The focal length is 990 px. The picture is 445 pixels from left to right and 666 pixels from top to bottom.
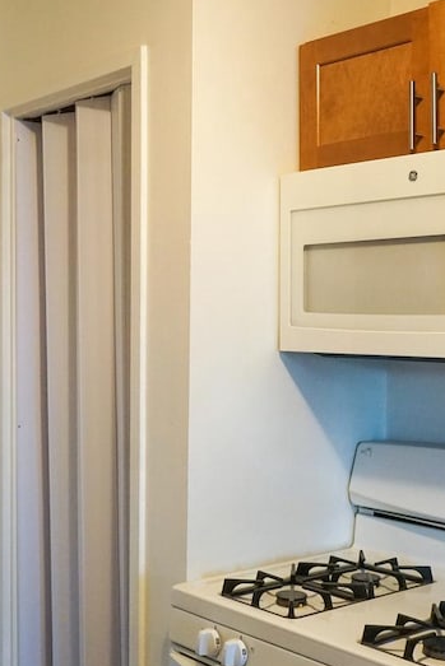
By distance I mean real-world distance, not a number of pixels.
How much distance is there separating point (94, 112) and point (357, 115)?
0.72 m

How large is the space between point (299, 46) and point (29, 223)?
3.08 ft

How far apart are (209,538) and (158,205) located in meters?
0.77

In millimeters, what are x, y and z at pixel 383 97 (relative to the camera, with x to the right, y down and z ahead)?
(349, -512, 2187)

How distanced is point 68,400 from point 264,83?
1028mm

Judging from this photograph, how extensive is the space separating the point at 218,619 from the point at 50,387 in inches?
38.3

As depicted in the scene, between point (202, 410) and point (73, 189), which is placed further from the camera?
point (73, 189)

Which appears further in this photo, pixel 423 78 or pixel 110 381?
pixel 110 381

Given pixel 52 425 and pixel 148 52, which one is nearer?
pixel 148 52

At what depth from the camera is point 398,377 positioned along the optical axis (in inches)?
103

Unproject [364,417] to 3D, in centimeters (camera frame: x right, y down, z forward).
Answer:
(37, 22, 259)

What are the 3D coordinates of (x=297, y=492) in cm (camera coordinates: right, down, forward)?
(18, 39, 243)

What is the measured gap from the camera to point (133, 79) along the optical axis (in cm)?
235

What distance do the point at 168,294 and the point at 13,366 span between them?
76 cm

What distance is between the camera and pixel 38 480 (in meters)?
2.85

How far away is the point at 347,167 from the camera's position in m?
2.20

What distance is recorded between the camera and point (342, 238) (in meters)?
2.22

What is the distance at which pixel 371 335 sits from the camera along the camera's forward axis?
7.02 feet

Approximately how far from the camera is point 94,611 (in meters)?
2.60

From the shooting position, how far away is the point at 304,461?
244 centimetres

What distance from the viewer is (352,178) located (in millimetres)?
2189
